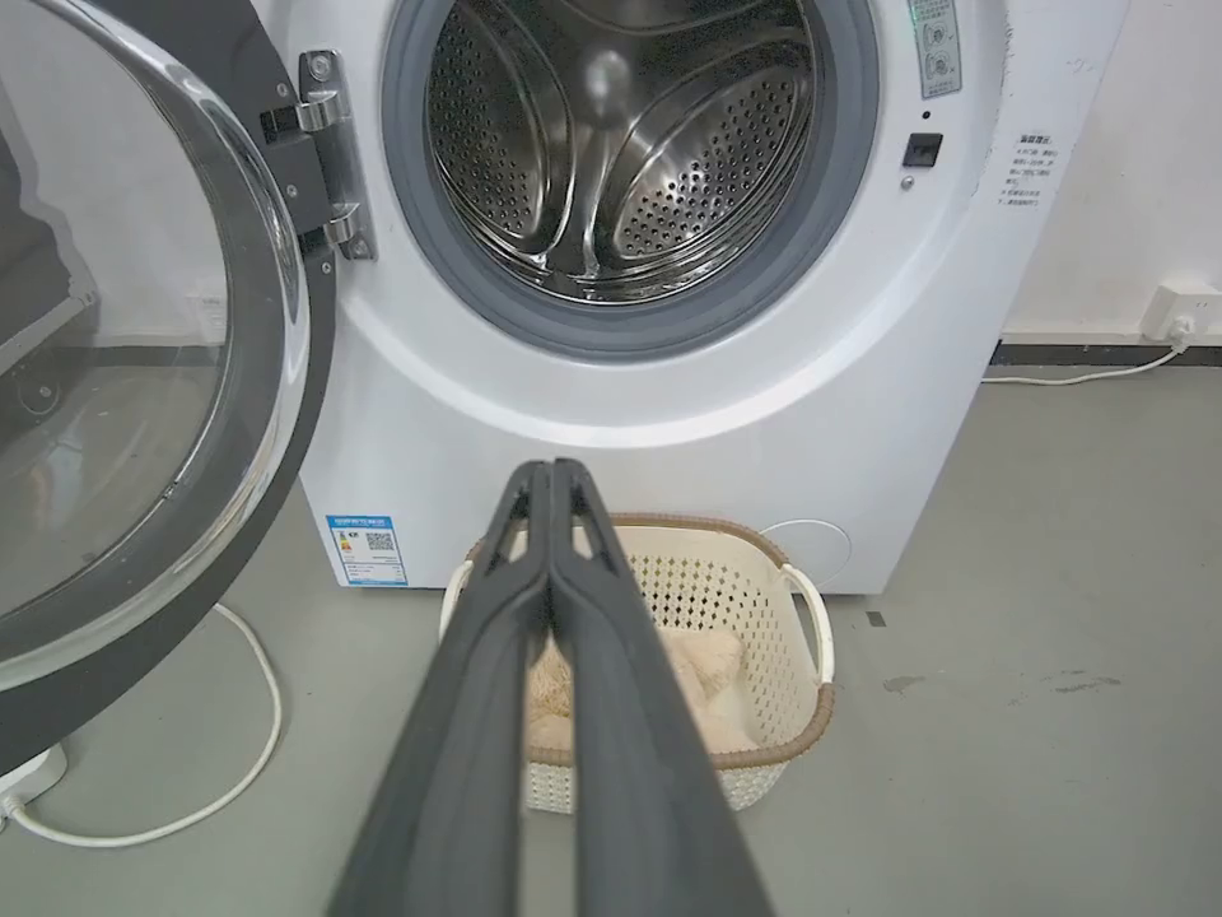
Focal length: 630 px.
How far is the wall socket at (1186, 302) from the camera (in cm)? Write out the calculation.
Real span: about 10.4 cm
Opposite edges: (1167, 340), (1197, 281)
Span in the image = sqrt((1197 - 1167)^2 + (340 - 281)^2) = 66 px
Depth = focal length * real span / span in the image = 630 * 10.4 / 66 = 99.3 cm
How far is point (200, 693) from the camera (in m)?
0.640
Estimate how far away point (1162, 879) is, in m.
0.475
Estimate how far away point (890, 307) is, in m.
0.483
